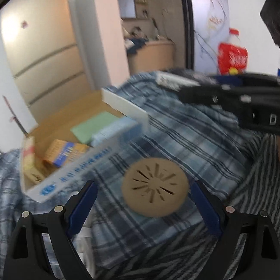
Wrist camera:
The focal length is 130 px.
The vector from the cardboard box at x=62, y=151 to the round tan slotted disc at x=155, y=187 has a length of 6.8 inches.
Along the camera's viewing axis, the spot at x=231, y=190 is 5.1 inches out.
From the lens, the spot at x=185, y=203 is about 5.6 inches away.
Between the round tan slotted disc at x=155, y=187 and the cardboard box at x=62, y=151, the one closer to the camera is the round tan slotted disc.
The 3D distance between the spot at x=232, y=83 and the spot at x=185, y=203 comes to 6.1 inches.
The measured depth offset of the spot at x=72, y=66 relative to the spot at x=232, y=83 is 26.6 inches.
